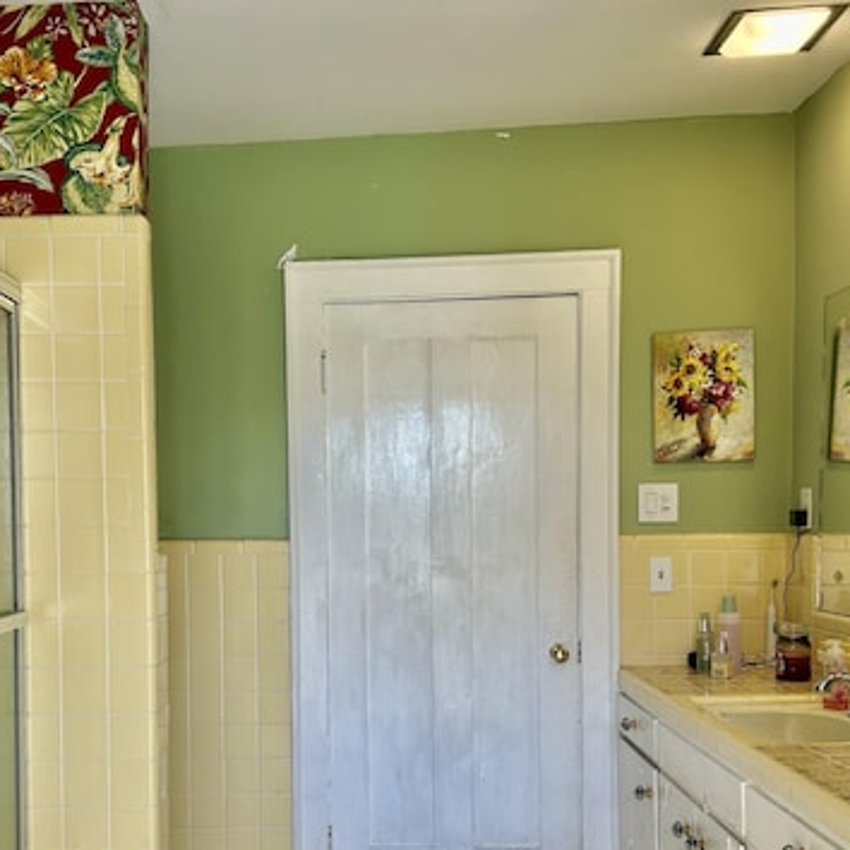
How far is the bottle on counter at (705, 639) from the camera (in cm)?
278.9
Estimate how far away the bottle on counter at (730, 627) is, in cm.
281.4
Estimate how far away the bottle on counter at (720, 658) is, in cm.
271.5
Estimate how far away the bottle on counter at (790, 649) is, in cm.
257.6
